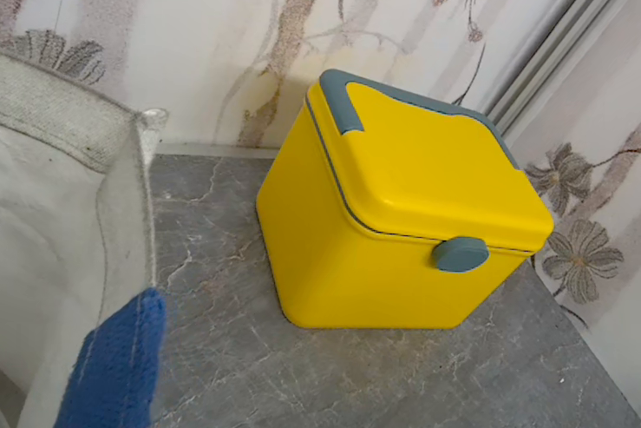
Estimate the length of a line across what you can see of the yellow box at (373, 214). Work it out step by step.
Physical size ≈ 23.3 cm
Endpoints: (265, 181), (523, 260)
Apparent size = √((523 − 265)² + (260 − 181)²) = 270 px
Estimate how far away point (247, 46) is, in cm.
55.6
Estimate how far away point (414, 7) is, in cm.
63.5
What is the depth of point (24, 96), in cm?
19.8
